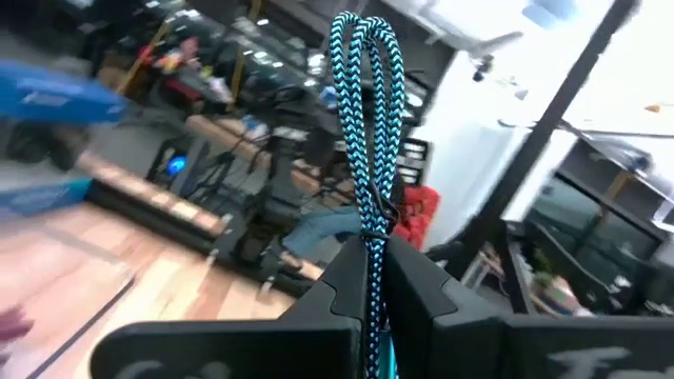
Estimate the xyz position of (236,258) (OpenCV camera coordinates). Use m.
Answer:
(-0.185, 0.117, 0.606)

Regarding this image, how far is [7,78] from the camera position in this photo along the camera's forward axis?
13.83 inches

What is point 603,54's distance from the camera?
608 millimetres

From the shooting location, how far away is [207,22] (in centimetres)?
378.6

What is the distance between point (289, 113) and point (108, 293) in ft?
1.009

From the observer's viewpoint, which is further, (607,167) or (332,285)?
(607,167)

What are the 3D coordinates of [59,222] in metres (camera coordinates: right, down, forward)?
(-0.400, 0.043, 0.480)

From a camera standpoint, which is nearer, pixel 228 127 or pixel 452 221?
pixel 228 127

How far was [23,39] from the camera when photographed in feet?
12.850

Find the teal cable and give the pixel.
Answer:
(367, 116)

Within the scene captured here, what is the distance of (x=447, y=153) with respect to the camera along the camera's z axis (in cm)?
444.1

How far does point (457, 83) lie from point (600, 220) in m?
2.647

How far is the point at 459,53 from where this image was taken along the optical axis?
4.397 m

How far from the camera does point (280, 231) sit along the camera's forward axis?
60.4cm

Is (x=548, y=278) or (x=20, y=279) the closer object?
(x=20, y=279)

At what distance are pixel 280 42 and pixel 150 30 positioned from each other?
1.413 m

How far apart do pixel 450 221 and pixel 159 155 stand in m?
3.411

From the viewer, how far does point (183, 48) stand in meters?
3.713
